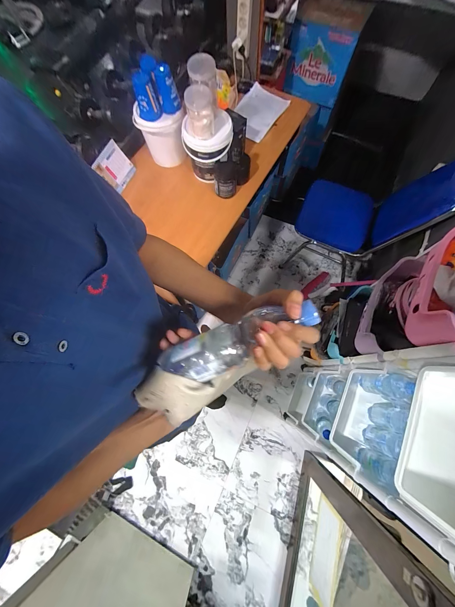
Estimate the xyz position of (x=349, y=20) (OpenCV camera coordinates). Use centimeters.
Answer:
(77.6, -179.5, 148.8)

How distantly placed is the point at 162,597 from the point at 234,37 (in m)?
2.895

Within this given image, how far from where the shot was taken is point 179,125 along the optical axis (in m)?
0.944

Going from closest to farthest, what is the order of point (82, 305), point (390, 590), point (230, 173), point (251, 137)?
1. point (82, 305)
2. point (230, 173)
3. point (251, 137)
4. point (390, 590)

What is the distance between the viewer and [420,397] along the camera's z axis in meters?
0.487

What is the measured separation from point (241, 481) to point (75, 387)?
5.270 feet

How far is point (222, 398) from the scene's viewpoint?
1573 millimetres

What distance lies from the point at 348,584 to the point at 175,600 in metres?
1.120

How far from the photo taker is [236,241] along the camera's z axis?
175.8cm

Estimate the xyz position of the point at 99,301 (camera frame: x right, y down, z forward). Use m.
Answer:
(-0.155, -0.003, 0.283)

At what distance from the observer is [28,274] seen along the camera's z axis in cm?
20.8

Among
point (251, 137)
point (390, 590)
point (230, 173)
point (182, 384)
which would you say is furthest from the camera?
point (390, 590)

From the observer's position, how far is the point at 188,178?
111.0 centimetres

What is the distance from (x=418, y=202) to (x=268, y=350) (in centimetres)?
163.1

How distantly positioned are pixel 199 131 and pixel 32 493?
1082 millimetres

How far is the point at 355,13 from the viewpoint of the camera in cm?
147.5

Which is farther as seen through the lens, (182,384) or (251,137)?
(251,137)

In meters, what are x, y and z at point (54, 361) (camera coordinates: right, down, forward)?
(-0.170, 0.057, 0.230)

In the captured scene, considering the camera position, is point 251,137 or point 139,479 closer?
point 251,137

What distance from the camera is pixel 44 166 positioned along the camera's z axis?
214 millimetres

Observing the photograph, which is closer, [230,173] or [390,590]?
[230,173]

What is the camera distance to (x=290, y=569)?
4.594 ft

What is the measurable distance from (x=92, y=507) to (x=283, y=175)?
267.6cm
